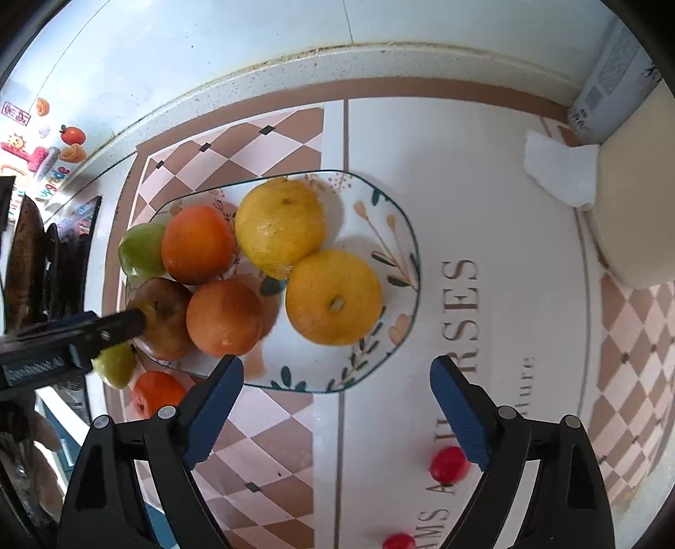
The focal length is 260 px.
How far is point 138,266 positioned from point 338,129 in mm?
220

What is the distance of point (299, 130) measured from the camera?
222 mm

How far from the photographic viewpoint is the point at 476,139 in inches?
7.42

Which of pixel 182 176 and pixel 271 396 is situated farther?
pixel 182 176

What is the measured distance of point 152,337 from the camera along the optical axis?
148 mm

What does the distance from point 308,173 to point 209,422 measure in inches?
6.78

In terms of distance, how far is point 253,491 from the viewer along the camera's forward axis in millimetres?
186

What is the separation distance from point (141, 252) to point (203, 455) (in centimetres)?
18.6

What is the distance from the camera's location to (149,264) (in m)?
0.18

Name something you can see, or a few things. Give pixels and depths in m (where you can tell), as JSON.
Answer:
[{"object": "floral plate", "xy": [379, 236], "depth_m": 0.179}, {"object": "crumpled tissue", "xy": [561, 170]}]

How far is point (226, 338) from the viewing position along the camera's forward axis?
15.0 cm

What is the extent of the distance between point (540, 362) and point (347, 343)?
0.16 m

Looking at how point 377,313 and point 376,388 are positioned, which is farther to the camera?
point 376,388

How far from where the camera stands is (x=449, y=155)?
0.19 meters

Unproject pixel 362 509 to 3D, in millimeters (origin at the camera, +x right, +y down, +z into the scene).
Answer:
(23, 196, 167)

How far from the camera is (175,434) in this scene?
61mm

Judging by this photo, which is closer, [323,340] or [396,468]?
[323,340]

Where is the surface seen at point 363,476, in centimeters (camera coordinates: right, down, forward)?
(2.2, 15.5, 17.3)
